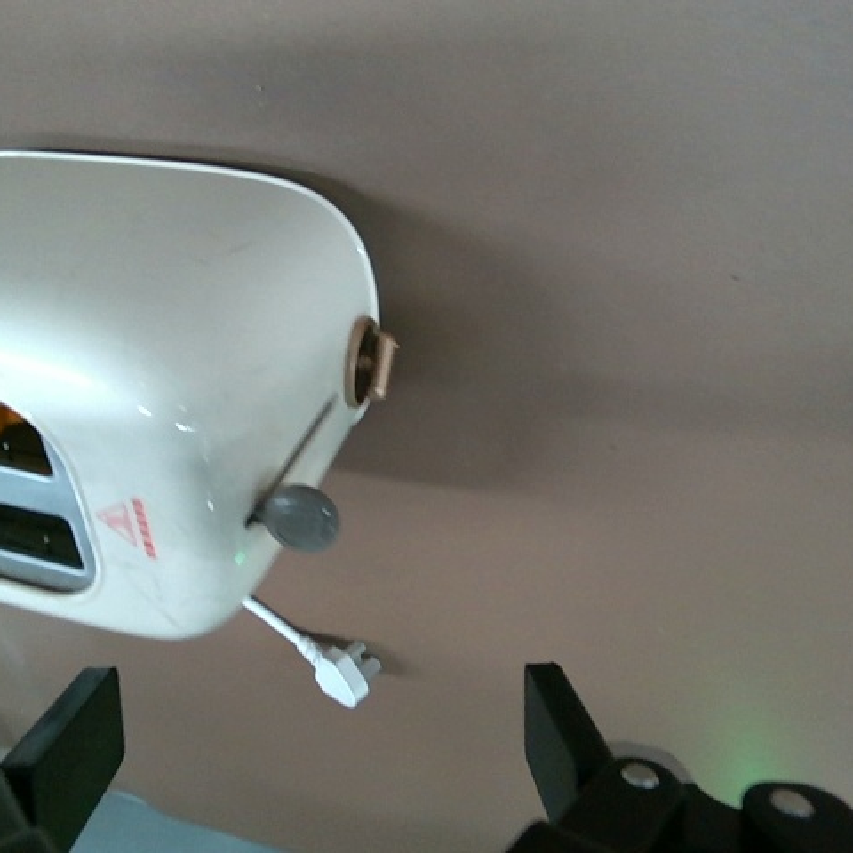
(1) What lateral correction lines the TCP up with the toaster @ [96, 338]? Give it in inches. Format: JSON Positive means right.
Solution: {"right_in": -2.6}
(2) Given the gripper's current pointing direction, how far ahead of the fingertips is the toaster @ [96, 338]? Give it in inches. Format: JSON
Solution: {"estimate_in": 1.6}
(3) Which direction along the image's vertical axis must the gripper shift to point at the toaster @ [96, 338]? Format: JSON
Solution: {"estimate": "up"}
